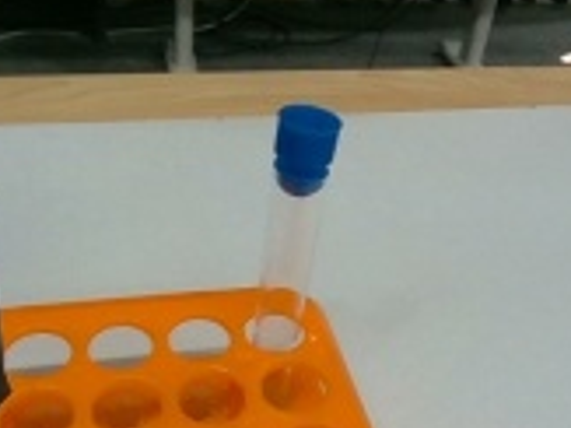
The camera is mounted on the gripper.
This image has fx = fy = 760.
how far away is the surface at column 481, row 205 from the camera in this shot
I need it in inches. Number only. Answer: 15.0
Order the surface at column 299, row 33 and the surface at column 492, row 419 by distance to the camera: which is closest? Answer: surface at column 492, row 419
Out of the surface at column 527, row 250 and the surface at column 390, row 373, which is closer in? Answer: surface at column 390, row 373
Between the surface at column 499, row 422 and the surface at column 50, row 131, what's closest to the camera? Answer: surface at column 499, row 422
